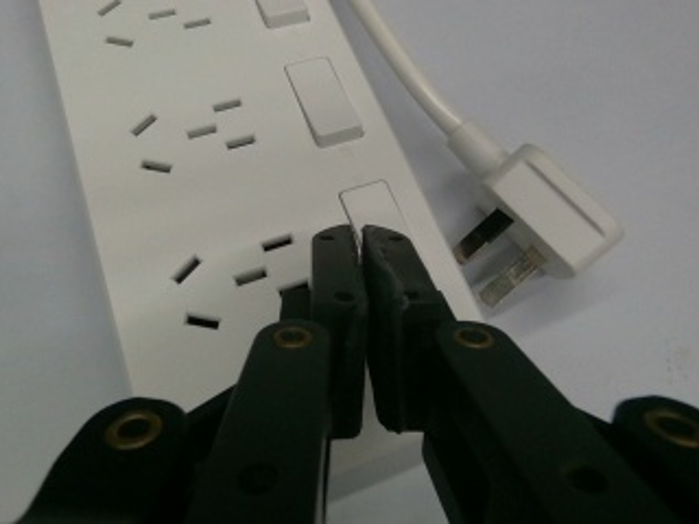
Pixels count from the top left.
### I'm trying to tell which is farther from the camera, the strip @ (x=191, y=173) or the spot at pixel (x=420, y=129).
The spot at pixel (x=420, y=129).

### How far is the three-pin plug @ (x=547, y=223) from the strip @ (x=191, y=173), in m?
~0.094 m.

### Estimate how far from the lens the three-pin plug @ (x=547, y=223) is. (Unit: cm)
~12.5 cm.

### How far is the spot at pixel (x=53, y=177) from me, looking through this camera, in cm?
~14.4 cm.

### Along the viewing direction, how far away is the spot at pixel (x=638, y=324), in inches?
~6.0 in.

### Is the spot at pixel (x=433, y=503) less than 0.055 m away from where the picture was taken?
No.

